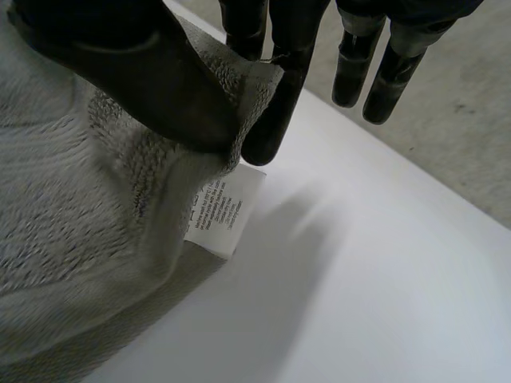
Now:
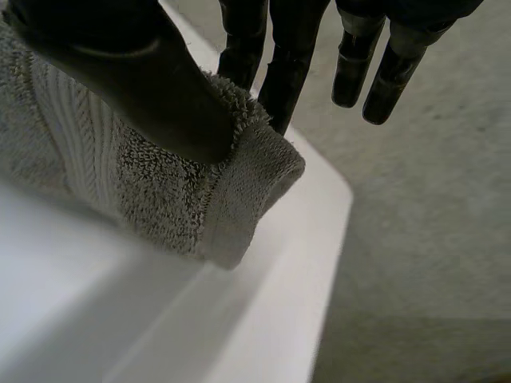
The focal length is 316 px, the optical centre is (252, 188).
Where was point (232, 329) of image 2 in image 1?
out of view
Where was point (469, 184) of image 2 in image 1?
out of view
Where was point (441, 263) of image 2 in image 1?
out of view
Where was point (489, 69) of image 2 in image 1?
out of view
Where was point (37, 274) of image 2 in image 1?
out of view
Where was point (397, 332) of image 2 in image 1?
out of view
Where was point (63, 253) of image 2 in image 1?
out of view
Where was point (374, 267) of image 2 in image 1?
out of view
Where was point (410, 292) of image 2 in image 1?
out of view
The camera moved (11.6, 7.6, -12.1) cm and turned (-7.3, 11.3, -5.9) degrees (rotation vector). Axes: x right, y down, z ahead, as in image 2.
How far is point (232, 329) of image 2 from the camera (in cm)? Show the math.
Match in image 1: out of view, so can't triangulate
Depth ≈ 28.9 cm
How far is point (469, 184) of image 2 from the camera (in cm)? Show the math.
Match in image 1: out of view, so can't triangulate
Depth ≈ 59.7 cm
